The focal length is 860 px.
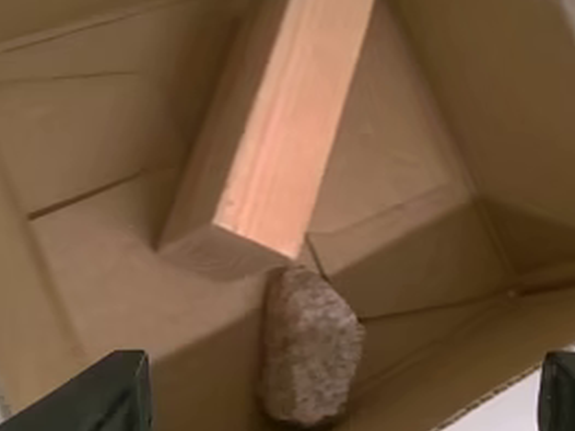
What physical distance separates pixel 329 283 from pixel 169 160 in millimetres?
90

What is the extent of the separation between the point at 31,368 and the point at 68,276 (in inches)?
6.27

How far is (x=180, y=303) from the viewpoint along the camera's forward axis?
0.357m

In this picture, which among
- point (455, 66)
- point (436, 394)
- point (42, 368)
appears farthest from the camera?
point (455, 66)

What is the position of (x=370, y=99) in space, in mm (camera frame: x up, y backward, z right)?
(55, -419, 40)

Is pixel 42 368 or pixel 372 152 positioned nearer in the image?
pixel 42 368

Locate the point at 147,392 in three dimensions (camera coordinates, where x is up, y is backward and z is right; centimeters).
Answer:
(-2.1, -10.2, -1.7)

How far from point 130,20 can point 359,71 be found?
113 mm

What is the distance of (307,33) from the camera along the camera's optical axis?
33.7 centimetres

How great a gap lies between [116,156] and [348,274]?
117 mm

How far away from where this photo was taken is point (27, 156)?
34.5 cm

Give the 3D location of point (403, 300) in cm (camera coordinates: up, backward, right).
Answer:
(-4.0, -40.5, 5.4)

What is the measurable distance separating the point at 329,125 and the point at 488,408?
0.571ft

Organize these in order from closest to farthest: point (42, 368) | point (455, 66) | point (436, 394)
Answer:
point (42, 368) → point (436, 394) → point (455, 66)

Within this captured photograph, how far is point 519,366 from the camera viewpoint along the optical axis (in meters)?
0.312

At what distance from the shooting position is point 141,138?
0.366 metres

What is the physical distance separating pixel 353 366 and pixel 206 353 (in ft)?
0.202

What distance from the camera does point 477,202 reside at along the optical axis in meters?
0.433

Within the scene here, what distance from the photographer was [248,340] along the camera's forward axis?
1.203 feet

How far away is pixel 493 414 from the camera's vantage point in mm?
419

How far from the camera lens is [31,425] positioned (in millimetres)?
81

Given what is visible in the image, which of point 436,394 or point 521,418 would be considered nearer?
point 436,394
